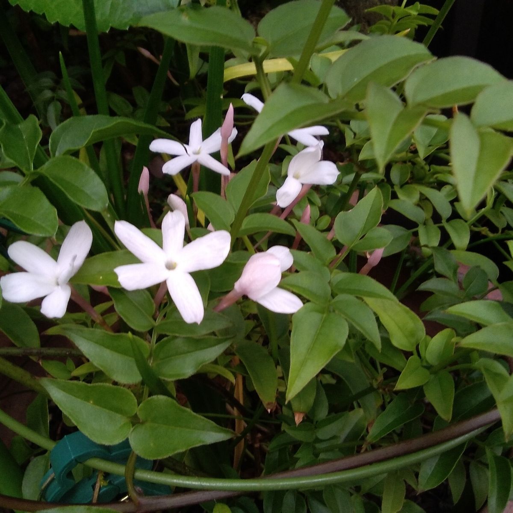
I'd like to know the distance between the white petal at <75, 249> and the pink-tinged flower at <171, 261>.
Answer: Roughly 2.9 centimetres.
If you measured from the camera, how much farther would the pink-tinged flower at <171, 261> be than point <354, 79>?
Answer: It's 3.2 centimetres farther away.
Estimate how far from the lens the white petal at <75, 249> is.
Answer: 18.6 centimetres from the camera.
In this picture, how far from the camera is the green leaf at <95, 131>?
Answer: It's roughly 19.0 centimetres from the lens.
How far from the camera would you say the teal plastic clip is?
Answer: That's 20.3 centimetres.
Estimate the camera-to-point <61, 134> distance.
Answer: That's 20.2 centimetres.
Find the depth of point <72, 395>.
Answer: The depth is 17.9 centimetres.
